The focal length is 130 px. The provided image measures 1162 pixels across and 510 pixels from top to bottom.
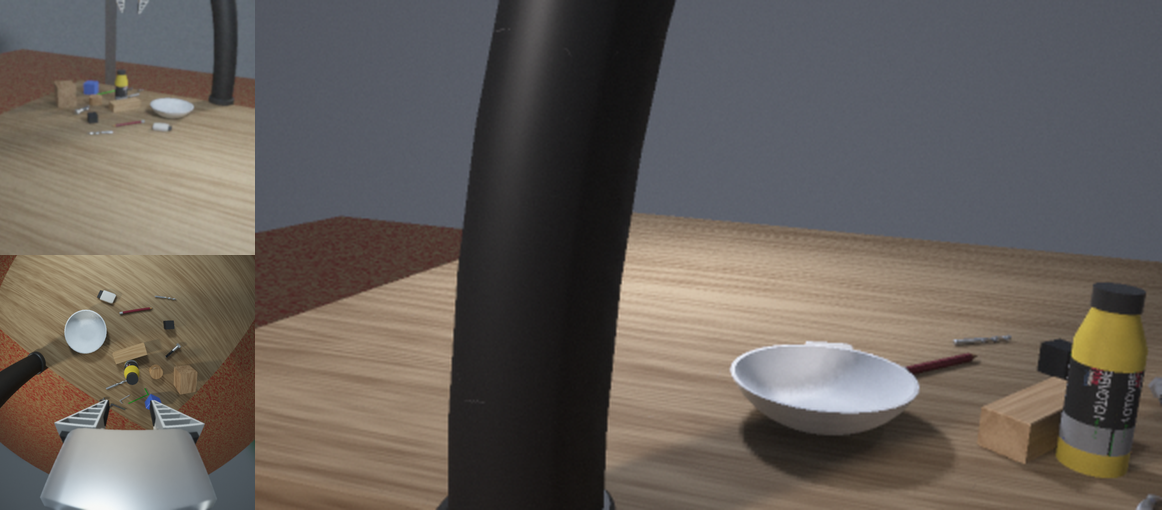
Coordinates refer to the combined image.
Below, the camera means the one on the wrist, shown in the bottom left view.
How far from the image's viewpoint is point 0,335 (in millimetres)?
1130

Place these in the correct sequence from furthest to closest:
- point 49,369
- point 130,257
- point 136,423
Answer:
point 49,369 → point 136,423 → point 130,257

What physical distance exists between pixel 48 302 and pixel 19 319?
6.06 inches

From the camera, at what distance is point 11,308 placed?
31.4cm

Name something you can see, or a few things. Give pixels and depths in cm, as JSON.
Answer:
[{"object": "block", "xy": [129, 353], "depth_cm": 38.6}, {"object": "cylinder", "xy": [156, 372], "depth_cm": 41.4}, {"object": "bowl", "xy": [85, 331], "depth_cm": 37.7}, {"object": "pencil", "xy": [135, 310], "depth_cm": 34.8}, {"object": "bolt", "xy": [173, 349], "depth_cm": 39.7}, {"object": "bottle", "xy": [131, 372], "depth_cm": 33.4}]

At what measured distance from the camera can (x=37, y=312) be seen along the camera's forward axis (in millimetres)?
340

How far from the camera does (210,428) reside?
185.3 centimetres

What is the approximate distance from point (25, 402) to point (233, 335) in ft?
7.985

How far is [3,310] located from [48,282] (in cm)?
26.2

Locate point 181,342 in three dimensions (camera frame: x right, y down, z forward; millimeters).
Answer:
(177, -133, 396)

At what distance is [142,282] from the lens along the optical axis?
312 millimetres

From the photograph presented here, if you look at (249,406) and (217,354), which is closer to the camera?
(217,354)

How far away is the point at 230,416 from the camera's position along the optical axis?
1.753 meters

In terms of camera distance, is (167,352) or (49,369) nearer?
(167,352)

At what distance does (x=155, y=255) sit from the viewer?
26.6 centimetres

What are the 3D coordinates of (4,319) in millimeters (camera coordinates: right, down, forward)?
(-520, -267, 329)

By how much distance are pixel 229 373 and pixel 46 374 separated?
7.834ft

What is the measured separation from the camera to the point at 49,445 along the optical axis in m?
2.072
